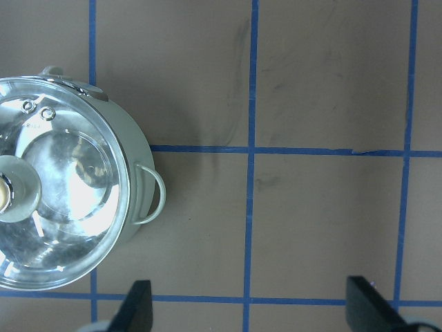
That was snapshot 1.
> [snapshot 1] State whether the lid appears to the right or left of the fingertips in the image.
left
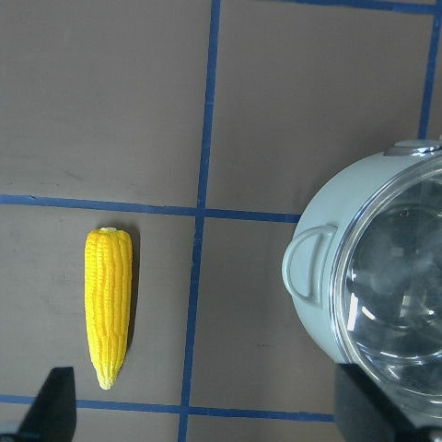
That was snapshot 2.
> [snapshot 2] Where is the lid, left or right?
right
